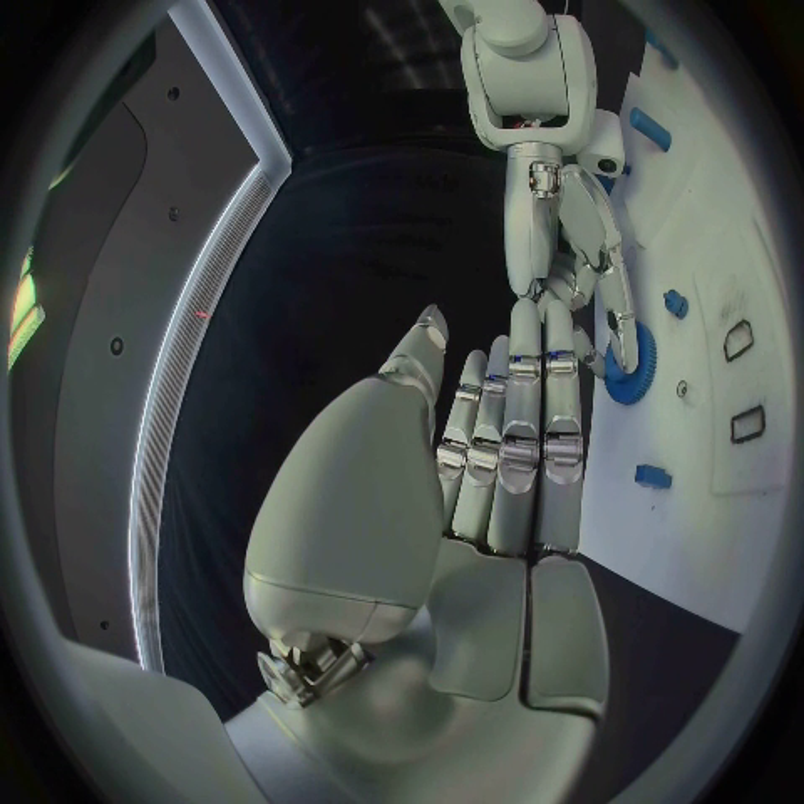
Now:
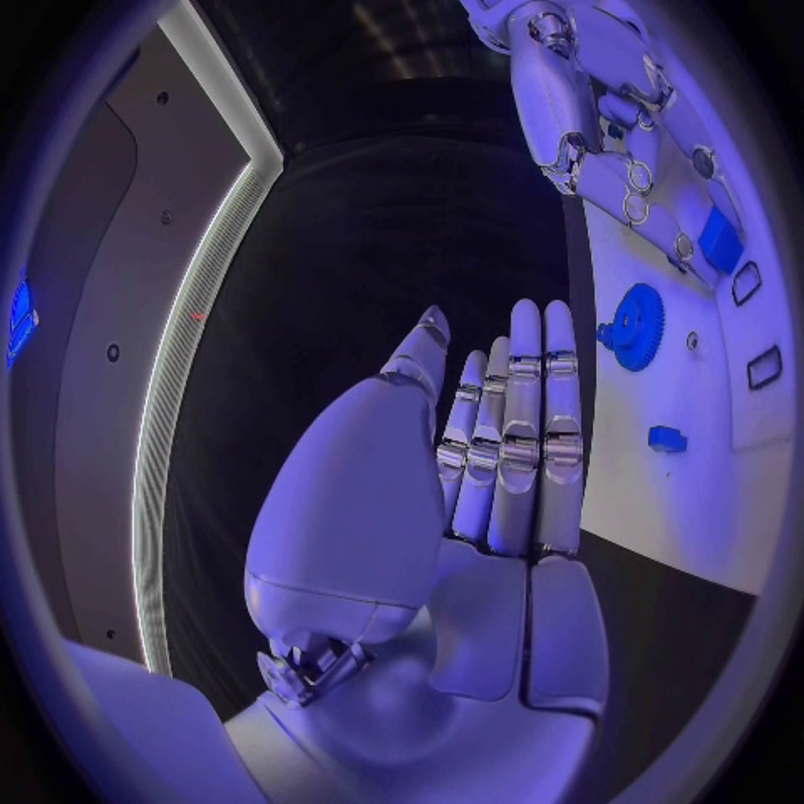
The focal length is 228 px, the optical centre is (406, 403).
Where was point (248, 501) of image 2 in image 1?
[247, 502]
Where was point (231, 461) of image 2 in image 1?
[231, 461]
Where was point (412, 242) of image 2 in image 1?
[418, 255]
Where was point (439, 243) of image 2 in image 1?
[444, 258]
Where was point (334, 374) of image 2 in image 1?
[336, 382]
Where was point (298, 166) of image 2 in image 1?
[307, 170]
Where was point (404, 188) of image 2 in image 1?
[411, 200]
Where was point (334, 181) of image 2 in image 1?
[341, 188]
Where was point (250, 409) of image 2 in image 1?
[251, 411]
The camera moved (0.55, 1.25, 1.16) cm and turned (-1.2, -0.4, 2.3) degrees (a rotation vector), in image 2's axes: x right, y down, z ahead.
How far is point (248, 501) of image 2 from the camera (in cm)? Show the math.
In image 1: (247, 502)
Lens distortion: too large to triangulate
Depth by eye ≈ 62.3 cm
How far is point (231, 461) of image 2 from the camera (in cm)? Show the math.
In image 1: (231, 461)
Lens distortion: too large to triangulate
Depth by eye ≈ 67.4 cm
